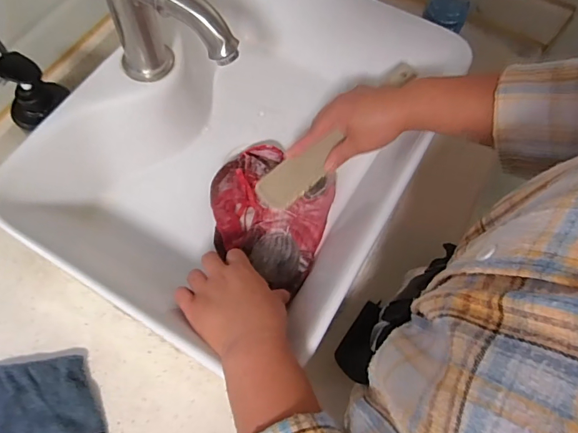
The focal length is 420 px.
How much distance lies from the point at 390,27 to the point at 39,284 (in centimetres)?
54.2

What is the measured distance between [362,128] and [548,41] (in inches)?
17.79

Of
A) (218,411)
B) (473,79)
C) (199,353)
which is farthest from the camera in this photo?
(218,411)

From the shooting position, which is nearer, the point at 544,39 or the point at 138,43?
the point at 138,43

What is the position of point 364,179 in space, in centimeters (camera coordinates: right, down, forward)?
(9.2, -4.6, 52.3)

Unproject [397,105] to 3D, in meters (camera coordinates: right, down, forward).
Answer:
(0.109, -0.112, 0.429)

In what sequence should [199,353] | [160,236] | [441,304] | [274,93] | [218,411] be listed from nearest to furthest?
1. [441,304]
2. [199,353]
3. [218,411]
4. [160,236]
5. [274,93]

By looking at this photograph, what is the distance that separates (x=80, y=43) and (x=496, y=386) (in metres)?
0.640

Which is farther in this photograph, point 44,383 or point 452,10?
point 452,10

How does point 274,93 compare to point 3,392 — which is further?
point 274,93

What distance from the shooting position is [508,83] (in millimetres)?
377

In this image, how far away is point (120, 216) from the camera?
511mm

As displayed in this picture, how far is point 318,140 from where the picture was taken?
472 millimetres

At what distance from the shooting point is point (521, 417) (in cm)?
16.1

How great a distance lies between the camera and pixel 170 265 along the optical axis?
49.8 centimetres

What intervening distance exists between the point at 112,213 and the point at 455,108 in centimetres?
40.2

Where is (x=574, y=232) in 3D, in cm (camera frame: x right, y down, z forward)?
(13.0, 0.7, 19.9)

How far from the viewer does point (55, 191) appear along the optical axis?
0.467 meters

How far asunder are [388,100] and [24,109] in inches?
15.54

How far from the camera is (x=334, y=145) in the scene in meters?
0.479

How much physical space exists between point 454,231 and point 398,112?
0.696 ft

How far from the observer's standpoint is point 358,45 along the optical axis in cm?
57.7

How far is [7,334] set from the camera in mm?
475
